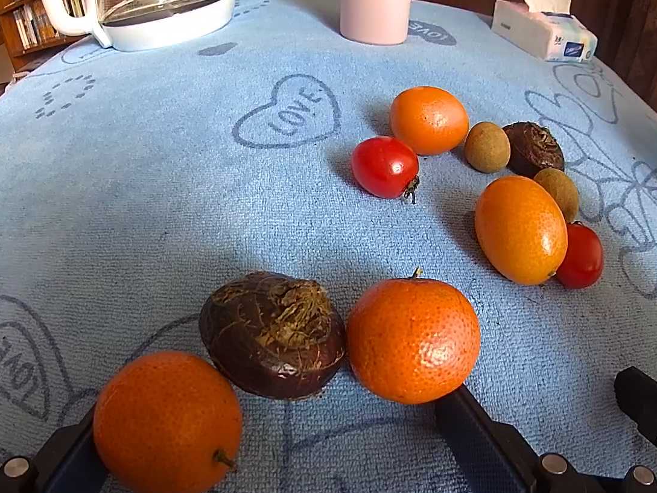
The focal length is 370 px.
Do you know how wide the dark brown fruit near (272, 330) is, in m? Looks like 0.035 m.
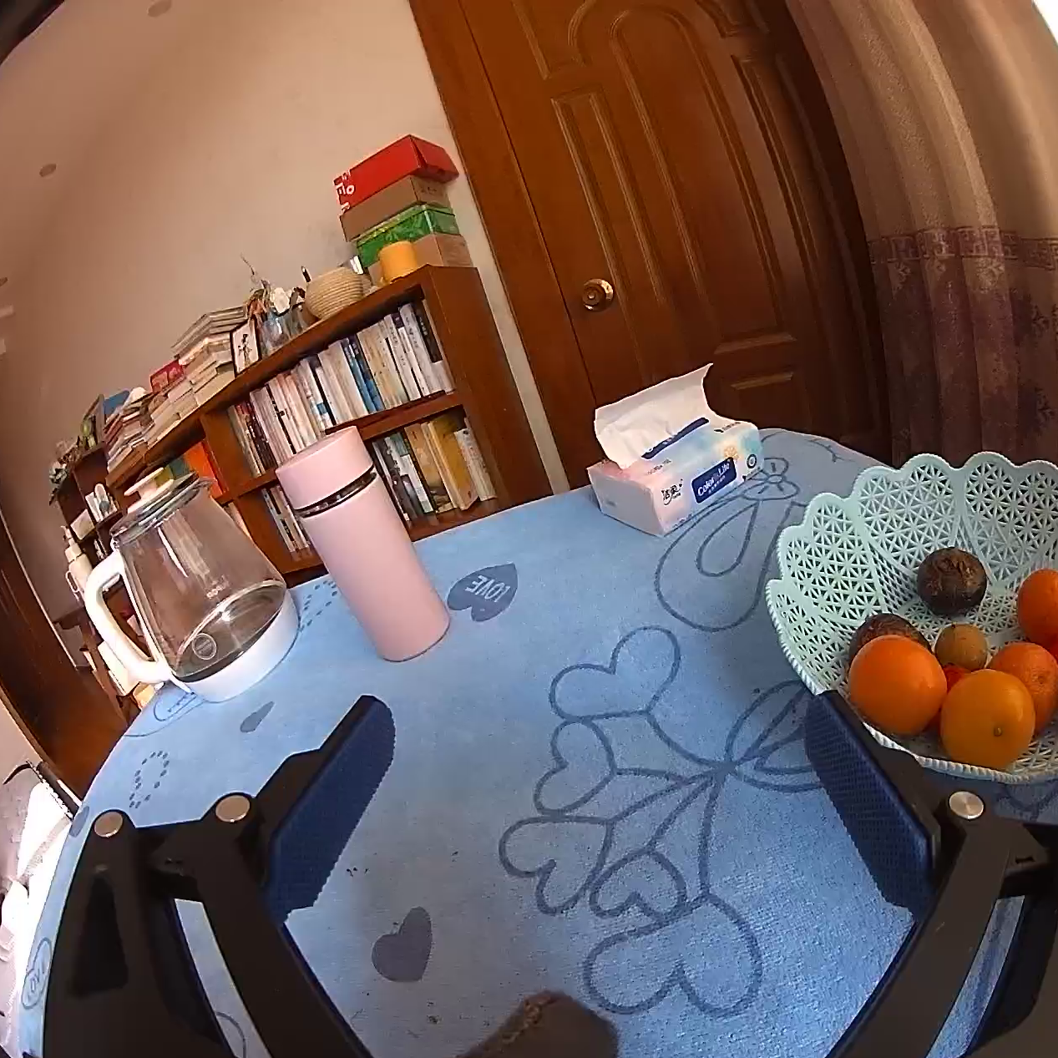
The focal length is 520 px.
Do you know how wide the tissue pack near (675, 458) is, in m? Looks like 0.146 m.
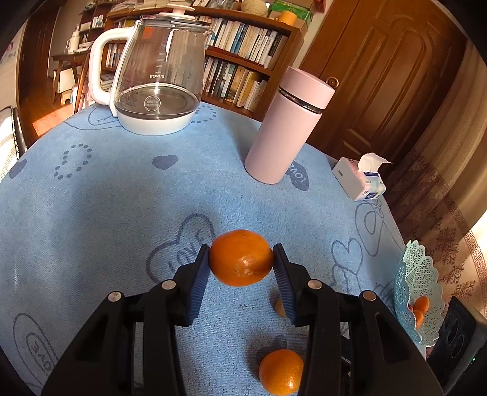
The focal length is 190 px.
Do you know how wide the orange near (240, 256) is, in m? Looks like 0.040 m.
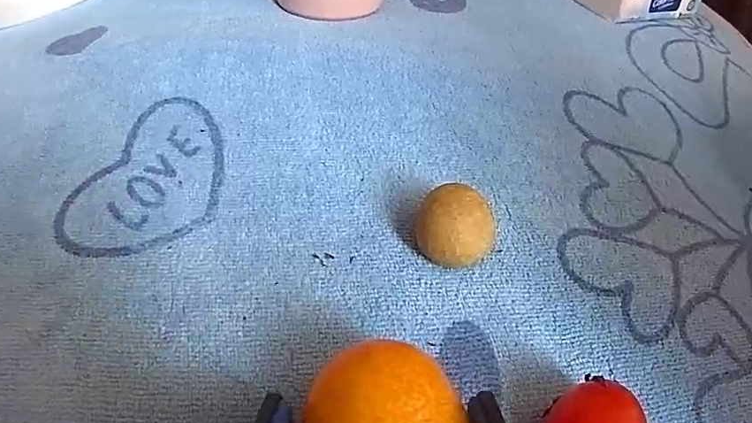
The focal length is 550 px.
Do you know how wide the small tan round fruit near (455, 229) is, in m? Looks like 0.025 m.
